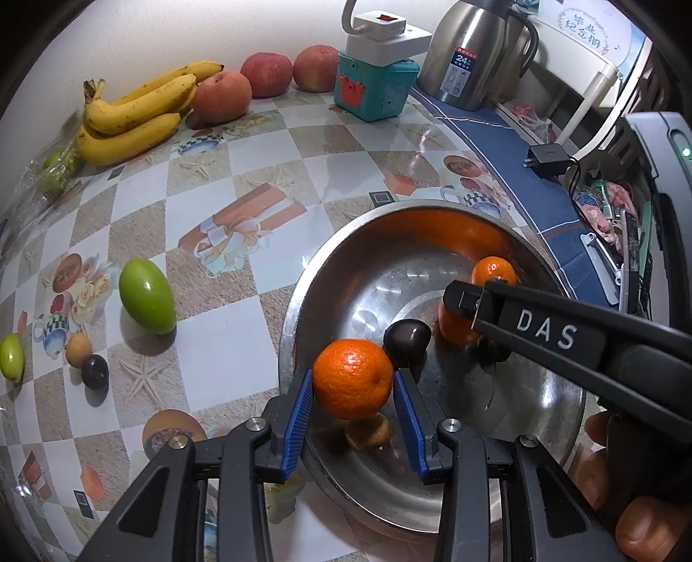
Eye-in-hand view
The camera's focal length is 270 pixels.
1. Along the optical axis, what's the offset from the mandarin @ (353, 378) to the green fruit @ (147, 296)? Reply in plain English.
The range offset of the green fruit @ (147, 296) beyond the mandarin @ (353, 378) is 0.021 meters.
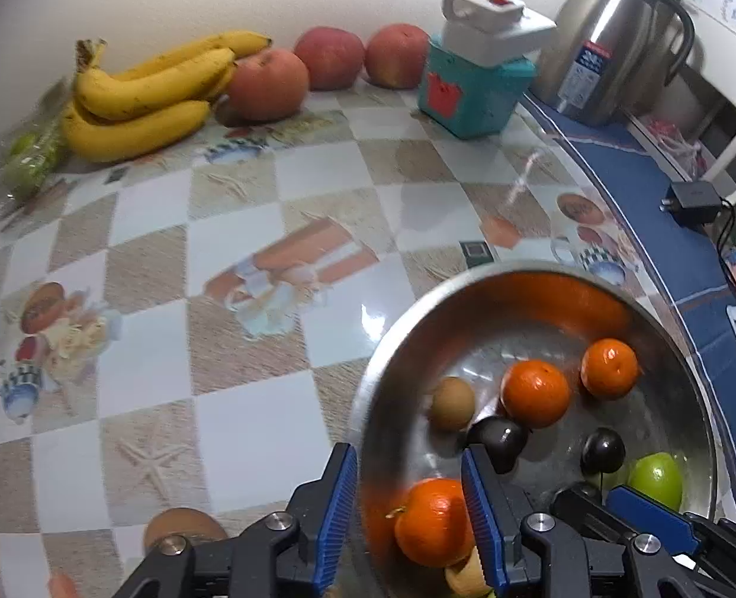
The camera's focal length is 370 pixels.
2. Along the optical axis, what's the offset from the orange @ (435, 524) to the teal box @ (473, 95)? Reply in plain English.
The range offset of the teal box @ (473, 95) beyond the orange @ (435, 524) is 0.148 meters.
